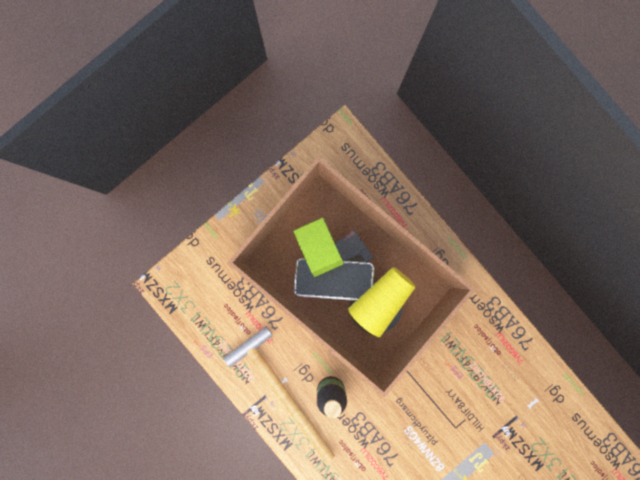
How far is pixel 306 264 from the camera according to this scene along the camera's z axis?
157.0 cm

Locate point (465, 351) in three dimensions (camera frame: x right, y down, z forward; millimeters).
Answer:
(306, 234, 1701)

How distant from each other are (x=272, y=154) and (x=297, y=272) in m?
0.831

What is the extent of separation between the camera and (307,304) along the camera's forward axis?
170.1 centimetres

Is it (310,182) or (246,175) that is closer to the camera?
(310,182)

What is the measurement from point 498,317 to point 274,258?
1.600 feet

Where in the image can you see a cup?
[382, 302]

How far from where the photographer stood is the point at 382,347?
1.698 m

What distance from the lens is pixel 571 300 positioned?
2322mm

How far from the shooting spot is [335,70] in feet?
7.690

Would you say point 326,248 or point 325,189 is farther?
point 325,189

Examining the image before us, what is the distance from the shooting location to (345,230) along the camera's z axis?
5.599 feet

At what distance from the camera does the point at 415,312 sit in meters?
1.701

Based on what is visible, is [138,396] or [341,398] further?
[138,396]

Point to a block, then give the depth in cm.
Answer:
(318, 247), 152.4 cm

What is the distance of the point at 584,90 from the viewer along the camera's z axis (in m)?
1.266

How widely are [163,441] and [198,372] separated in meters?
0.219

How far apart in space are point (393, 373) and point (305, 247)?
0.292 m

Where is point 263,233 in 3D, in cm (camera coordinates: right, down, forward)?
(-11.2, -1.3, 159.8)
